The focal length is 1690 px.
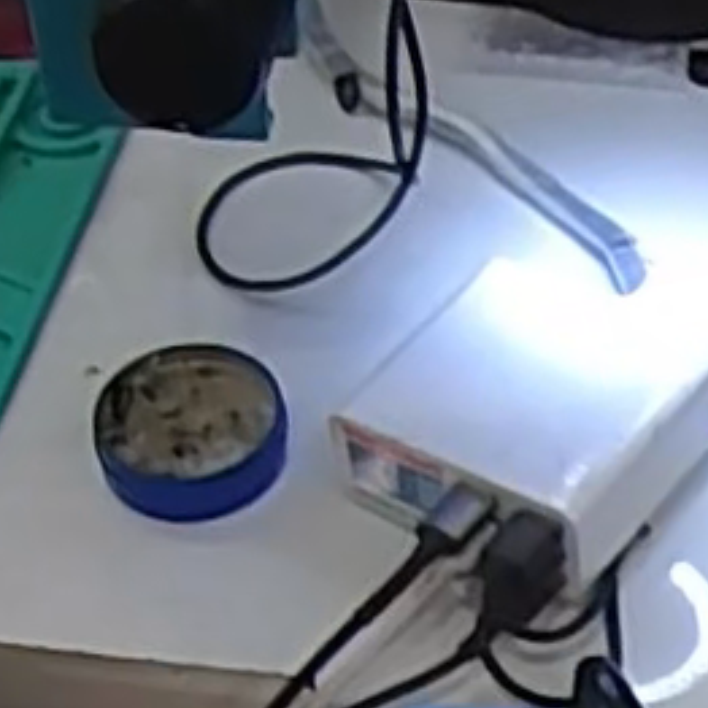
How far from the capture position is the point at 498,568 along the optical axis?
0.467m

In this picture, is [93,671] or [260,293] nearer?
[93,671]

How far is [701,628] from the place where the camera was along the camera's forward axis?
0.671 m

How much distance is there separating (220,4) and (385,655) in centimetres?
19.7

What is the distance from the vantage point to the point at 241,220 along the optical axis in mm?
634

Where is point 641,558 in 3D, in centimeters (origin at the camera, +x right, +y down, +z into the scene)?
(8.4, 6.0, 50.6)

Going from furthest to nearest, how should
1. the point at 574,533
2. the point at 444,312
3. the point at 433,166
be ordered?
the point at 433,166
the point at 444,312
the point at 574,533

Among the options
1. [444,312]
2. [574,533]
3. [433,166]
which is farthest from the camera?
[433,166]

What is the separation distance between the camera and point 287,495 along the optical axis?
55.0 cm

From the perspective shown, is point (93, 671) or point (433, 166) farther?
point (433, 166)

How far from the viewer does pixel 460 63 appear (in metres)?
0.704

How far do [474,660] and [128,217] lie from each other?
251 millimetres

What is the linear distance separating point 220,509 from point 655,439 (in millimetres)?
139

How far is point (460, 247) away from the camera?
1.962 feet

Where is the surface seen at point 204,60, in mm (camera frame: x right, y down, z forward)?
(-38, -74, 429)

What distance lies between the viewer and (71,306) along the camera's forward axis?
2.003ft

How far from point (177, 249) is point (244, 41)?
0.218m

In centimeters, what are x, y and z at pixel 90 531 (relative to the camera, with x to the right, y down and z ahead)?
(-8.4, 5.6, 53.3)

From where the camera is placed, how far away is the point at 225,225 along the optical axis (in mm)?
632

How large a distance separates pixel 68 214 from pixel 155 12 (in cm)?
23.6

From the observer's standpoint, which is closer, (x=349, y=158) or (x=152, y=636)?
(x=152, y=636)

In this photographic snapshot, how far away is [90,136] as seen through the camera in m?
0.673

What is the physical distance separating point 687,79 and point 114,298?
24.0 centimetres
